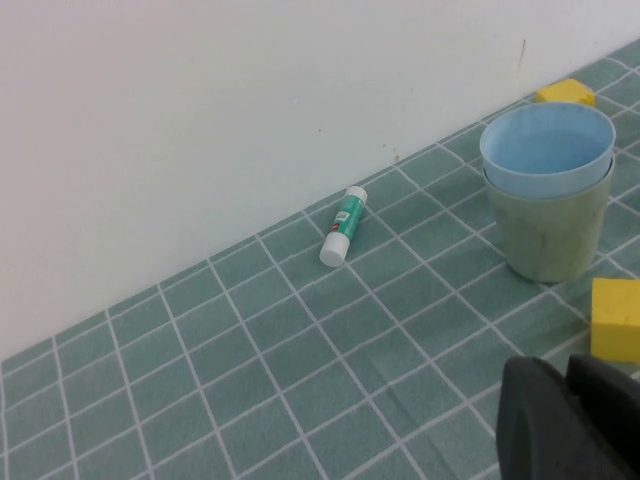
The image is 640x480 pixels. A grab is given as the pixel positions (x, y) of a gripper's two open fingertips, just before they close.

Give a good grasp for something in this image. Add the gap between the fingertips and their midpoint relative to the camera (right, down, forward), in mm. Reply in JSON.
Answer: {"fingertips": [[474, 178], [624, 164]], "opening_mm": 90, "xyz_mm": [144, -48, 395]}

